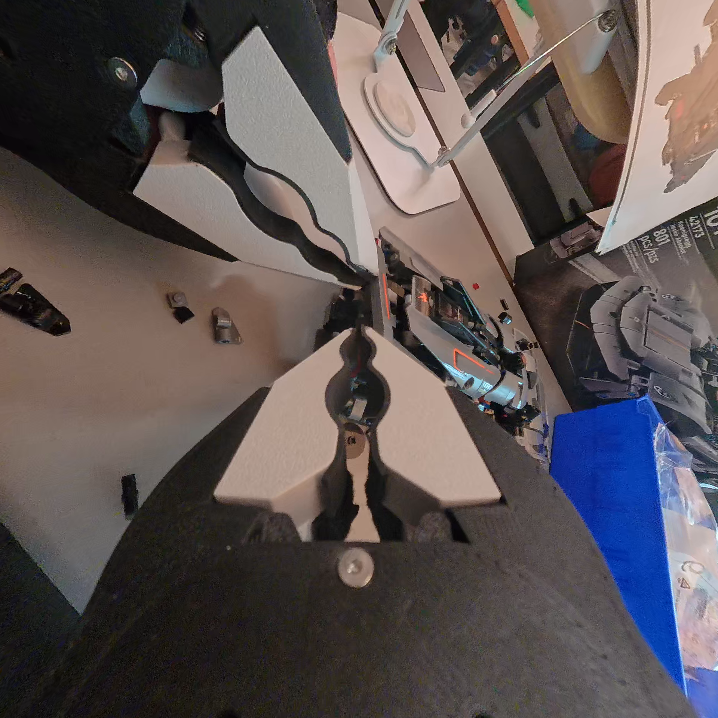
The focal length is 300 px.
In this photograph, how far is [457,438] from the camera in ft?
0.256

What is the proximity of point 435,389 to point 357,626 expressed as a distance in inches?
2.51

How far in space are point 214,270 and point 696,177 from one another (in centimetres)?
37.6

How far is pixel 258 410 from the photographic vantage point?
86 millimetres

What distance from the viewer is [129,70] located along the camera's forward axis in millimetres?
75

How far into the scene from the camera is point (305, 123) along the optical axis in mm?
93

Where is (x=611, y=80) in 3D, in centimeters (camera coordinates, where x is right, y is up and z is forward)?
(17.8, 19.6, 21.2)

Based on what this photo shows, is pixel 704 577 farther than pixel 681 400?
No

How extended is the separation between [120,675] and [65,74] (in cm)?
12.2

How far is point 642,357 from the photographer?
1.268ft

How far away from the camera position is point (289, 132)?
9.4 cm

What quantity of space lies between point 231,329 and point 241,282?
3.4cm

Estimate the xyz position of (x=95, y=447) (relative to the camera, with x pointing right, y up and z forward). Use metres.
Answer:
(-0.114, -0.038, 0.130)

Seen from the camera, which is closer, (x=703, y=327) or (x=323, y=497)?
(x=323, y=497)

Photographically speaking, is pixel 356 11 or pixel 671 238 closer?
pixel 671 238

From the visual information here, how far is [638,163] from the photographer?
0.221m

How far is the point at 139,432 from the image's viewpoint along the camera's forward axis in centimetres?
14.0

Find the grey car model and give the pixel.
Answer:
(439,326)
